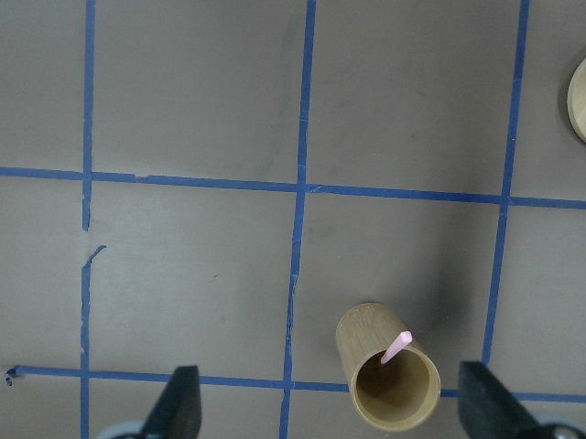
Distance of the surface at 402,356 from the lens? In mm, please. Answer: Roughly 452 mm from the viewpoint.
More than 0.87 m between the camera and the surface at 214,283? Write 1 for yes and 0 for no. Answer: 0
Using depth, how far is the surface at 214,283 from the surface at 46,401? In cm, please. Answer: It comes to 25 cm.
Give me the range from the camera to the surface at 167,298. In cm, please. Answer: It's roughly 50 cm from the lens.
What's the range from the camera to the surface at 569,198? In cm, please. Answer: 49 cm from the camera.
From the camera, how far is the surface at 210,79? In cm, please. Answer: Roughly 47 cm from the viewpoint.
